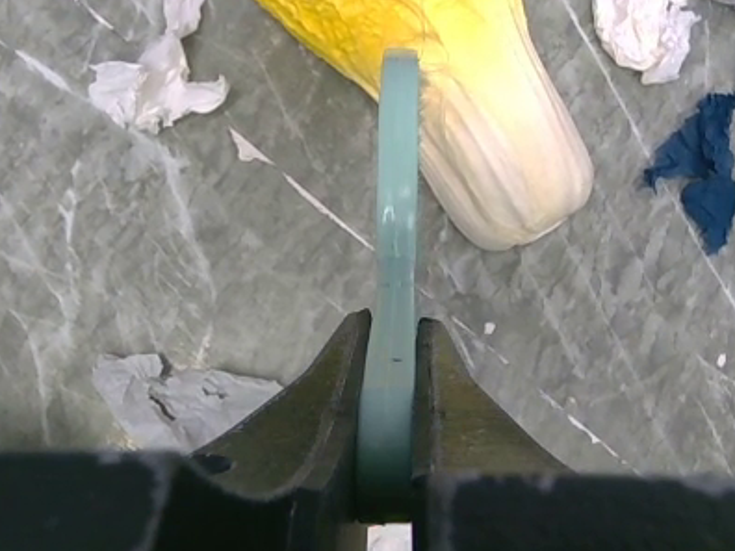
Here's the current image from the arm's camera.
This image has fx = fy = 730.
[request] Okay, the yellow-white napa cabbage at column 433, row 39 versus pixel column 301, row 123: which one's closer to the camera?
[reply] yellow-white napa cabbage at column 433, row 39
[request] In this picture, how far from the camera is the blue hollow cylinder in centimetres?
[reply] blue hollow cylinder not visible
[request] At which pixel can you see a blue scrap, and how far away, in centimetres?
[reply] column 696, row 160, 41.7 cm
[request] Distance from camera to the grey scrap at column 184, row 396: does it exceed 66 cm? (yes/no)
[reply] no
